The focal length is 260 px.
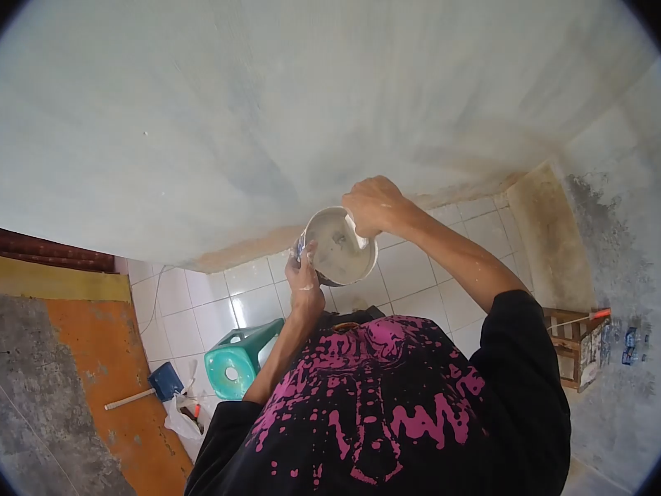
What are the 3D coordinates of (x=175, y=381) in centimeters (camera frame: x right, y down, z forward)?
(-102.2, 87.5, 127.6)

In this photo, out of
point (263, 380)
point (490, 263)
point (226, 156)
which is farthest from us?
point (226, 156)

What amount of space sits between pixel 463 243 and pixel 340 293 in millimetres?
1128

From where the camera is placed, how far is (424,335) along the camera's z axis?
0.355m

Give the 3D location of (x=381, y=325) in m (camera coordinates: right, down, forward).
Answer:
(0.081, 0.121, 0.382)

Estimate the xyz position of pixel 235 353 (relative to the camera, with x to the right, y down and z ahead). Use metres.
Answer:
(-0.376, 0.417, 0.896)

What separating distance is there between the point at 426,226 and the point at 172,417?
1667mm

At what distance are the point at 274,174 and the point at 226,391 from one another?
34.72 inches

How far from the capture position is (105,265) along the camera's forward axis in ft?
4.217

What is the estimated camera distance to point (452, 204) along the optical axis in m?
1.390

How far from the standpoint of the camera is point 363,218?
0.351 metres

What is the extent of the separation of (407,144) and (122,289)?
72.88 inches

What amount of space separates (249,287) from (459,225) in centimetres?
131.7

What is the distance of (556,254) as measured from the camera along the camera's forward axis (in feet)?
3.460

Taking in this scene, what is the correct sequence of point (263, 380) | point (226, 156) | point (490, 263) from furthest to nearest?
point (226, 156)
point (263, 380)
point (490, 263)

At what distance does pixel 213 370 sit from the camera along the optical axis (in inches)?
35.30

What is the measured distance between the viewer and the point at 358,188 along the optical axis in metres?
0.373

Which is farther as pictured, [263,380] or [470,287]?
[263,380]

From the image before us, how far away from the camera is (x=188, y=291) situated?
4.565 ft

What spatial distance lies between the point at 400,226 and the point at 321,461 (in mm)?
273

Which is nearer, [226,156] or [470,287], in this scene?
[470,287]

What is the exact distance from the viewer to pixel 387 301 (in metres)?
1.328
